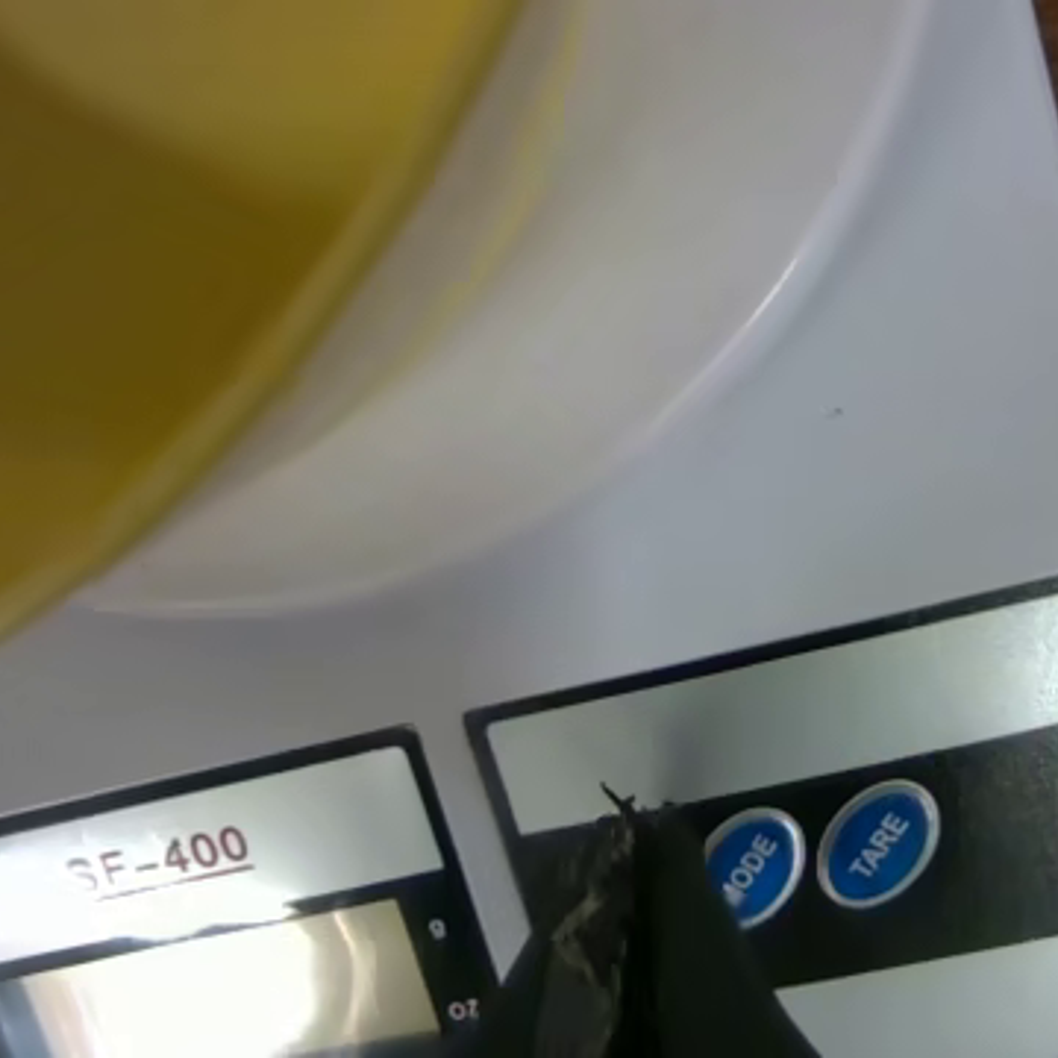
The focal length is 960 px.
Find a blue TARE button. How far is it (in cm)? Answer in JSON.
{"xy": [883, 833], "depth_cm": 10.2}
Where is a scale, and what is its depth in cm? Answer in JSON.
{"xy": [204, 833], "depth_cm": 10.7}
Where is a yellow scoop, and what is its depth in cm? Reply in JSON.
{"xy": [66, 192], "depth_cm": 8.6}
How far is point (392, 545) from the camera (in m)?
0.09
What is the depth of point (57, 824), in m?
0.11
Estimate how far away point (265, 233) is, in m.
0.09
